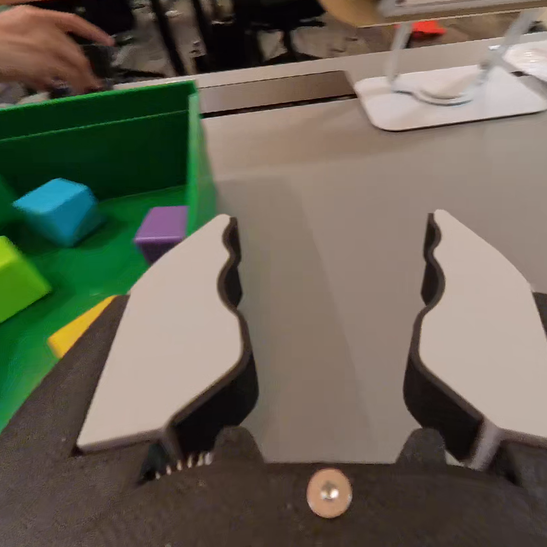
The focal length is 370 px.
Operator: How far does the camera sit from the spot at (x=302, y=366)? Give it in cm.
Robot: 24.6
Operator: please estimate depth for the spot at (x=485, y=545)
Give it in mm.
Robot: 44
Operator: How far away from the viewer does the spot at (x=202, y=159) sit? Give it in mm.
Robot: 282
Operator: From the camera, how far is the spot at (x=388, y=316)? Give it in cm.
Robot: 25.6
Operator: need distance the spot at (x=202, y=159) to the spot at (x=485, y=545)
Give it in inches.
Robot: 10.9
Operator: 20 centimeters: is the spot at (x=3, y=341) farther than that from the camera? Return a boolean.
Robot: True
